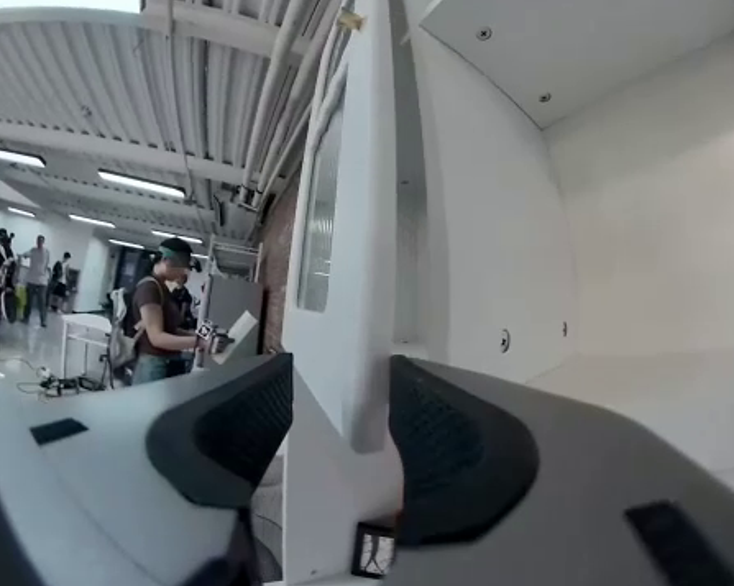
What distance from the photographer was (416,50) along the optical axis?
0.137m

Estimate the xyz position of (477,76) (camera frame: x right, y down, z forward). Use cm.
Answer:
(11.8, -21.0, 18.3)

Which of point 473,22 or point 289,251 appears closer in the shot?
point 473,22

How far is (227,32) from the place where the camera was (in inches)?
30.48

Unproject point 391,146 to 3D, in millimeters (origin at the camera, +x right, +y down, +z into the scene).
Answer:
(13, -68, 104)

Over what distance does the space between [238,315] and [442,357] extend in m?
2.398

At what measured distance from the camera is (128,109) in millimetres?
1326

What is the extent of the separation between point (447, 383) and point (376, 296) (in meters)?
0.043

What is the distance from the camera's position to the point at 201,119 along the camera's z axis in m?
1.656

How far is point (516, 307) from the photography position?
6.79 inches

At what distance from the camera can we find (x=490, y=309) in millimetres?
158

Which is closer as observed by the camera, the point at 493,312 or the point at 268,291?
the point at 493,312

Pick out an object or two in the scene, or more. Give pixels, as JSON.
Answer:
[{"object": "cabinet door", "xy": [353, 153]}]

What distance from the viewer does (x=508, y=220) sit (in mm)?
174

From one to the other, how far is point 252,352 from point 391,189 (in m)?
2.487

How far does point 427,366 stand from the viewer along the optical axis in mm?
93

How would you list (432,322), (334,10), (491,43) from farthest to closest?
(334,10), (491,43), (432,322)

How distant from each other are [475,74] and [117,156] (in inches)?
145.71
